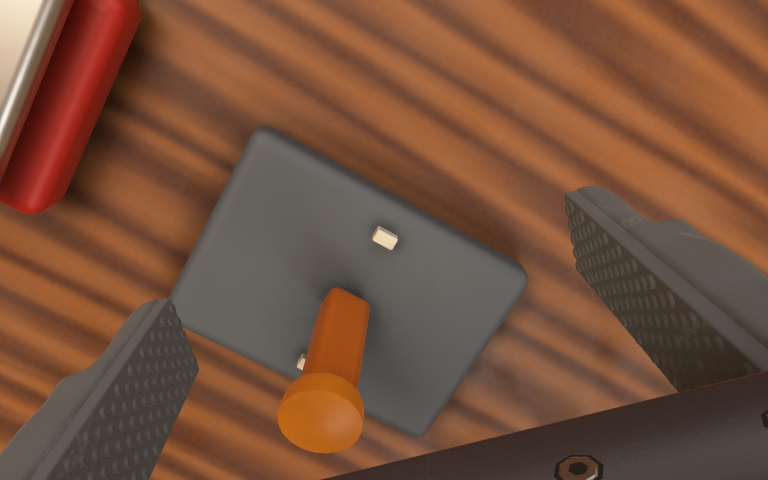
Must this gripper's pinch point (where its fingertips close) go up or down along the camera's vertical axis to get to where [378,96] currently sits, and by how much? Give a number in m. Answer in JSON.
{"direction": "up", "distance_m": 0.075}

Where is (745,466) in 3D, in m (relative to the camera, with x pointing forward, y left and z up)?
(0.060, -0.033, -0.021)

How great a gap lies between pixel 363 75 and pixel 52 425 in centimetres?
20.0

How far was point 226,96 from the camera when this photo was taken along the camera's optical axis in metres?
0.289

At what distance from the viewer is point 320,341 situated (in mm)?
255

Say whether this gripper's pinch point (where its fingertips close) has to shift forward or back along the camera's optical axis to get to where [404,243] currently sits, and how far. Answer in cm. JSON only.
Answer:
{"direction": "forward", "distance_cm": 10.5}

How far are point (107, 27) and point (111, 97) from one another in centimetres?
4.3

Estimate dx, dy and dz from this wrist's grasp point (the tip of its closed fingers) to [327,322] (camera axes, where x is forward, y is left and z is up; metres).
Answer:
(0.080, 0.020, -0.021)

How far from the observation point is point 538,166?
30.3 cm

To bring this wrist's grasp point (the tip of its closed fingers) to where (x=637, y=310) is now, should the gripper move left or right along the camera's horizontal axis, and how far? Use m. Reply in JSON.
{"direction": "right", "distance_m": 0.056}

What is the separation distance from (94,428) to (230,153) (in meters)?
0.183

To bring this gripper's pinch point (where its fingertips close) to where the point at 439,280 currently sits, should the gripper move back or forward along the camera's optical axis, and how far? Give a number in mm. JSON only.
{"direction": "forward", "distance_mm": 111}

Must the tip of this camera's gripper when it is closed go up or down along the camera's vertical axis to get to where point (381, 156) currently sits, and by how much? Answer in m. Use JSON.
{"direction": "up", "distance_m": 0.050}

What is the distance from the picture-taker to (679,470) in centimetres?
6.2

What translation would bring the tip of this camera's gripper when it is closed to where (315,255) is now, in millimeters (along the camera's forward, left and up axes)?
(105, 27, 6)

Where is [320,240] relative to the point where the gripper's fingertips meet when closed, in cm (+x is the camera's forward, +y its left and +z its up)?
(10.3, 2.5, 1.2)

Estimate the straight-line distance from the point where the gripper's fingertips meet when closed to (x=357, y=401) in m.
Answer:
0.063

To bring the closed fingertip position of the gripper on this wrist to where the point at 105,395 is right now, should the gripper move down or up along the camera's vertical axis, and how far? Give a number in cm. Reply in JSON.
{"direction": "down", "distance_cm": 2.0}

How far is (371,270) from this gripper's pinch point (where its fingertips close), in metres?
0.108

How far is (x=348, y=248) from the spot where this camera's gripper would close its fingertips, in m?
0.106
